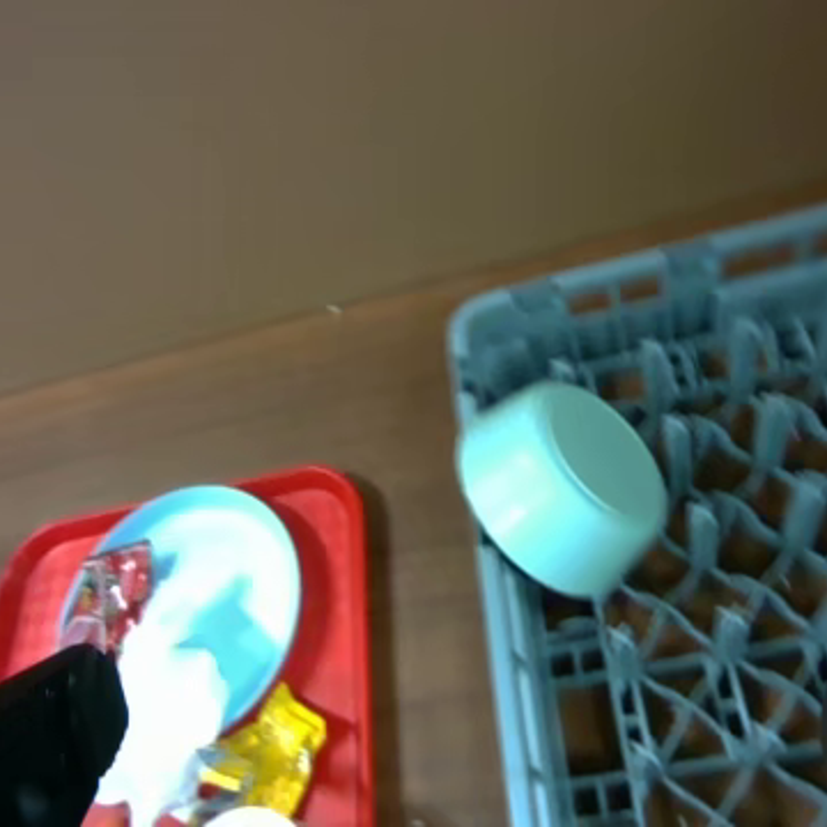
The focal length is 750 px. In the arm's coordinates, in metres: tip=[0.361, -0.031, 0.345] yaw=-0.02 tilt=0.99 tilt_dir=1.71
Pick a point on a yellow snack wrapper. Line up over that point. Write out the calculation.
Yellow snack wrapper: at (260, 766)
Where the gripper would land: (627, 819)
Gap right in the picture ~ -0.210 m
Gap up in the picture ~ 0.028 m
Picture right, in the arm's axes = (cos(yaw), sin(yaw)) = (cos(-0.02), sin(-0.02)) = (1.000, -0.020)
Picture up, in the arm's axes = (-sin(yaw), cos(yaw)) = (0.020, 1.000)
Move = gap right * picture right + gap up * picture up = -0.210 * (1.000, -0.020) + 0.028 * (0.020, 1.000) = (-0.209, 0.032) m
Target = tip + move = (0.361, -0.031) + (-0.209, 0.032) = (0.152, 0.001) m
Distance to move = sqrt((-0.209)**2 + 0.032**2) = 0.211 m
Lined up already (within 0.02 m)? 0.211 >= 0.02, so no
